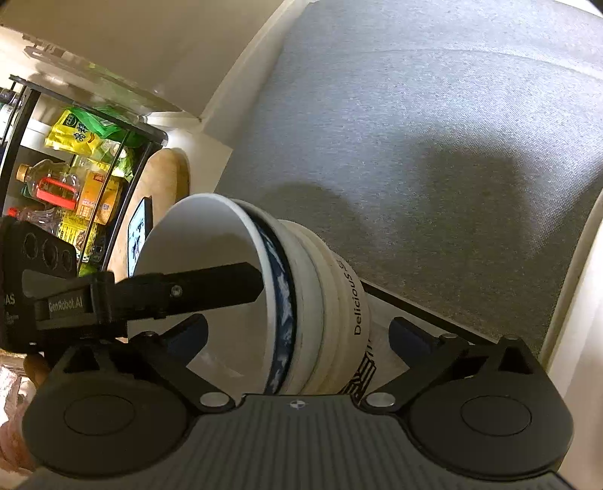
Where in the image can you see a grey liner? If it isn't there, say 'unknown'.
(414, 132)
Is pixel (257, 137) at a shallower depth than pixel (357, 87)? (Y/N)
N.
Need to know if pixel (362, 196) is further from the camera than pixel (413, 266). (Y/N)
Y.
